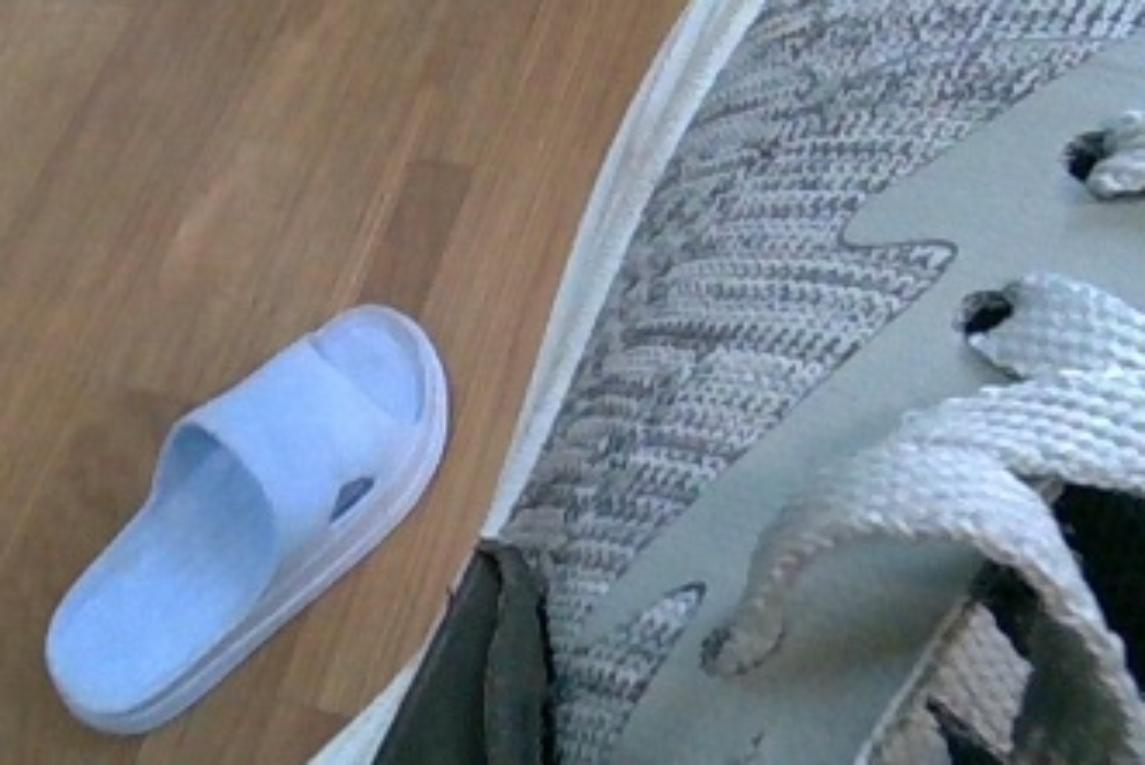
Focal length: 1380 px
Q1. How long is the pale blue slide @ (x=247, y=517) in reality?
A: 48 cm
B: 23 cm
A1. B: 23 cm

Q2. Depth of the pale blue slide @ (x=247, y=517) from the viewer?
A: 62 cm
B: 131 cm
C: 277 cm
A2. A: 62 cm

